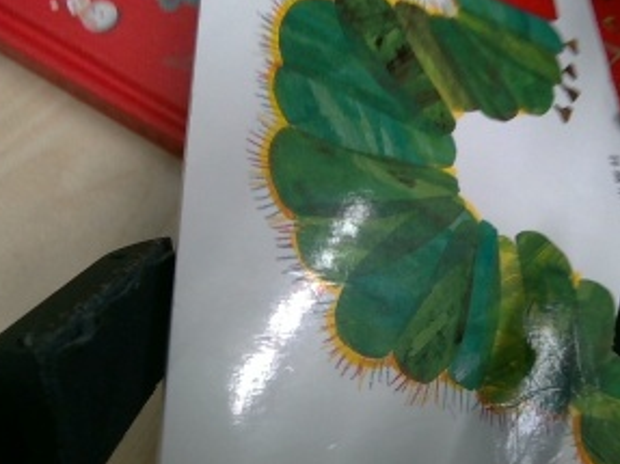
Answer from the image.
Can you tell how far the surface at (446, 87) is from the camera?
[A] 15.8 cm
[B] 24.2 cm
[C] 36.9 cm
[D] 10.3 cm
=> [D]
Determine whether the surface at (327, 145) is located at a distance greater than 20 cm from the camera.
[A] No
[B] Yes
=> [A]
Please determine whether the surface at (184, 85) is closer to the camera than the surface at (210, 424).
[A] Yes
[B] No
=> [B]
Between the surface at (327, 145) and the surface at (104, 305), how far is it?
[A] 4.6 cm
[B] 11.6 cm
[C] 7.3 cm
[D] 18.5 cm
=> [A]
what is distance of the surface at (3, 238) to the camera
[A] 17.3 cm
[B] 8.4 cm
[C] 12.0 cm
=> [C]
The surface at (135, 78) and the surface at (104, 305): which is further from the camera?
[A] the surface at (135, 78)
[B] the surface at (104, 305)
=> [A]
